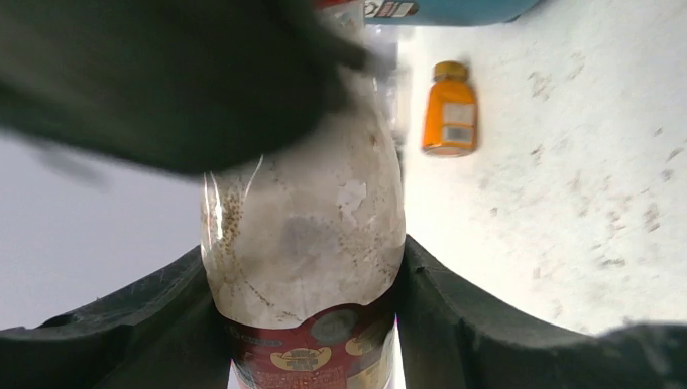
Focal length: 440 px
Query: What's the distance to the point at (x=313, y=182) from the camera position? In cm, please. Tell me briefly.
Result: Roughly 9.0 centimeters.
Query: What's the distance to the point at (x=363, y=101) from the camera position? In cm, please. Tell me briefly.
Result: Roughly 8.9 centimeters.
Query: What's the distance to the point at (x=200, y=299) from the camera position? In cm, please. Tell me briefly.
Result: Roughly 10.3 centimeters.
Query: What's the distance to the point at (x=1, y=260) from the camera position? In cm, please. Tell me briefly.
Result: Roughly 61.6 centimeters.
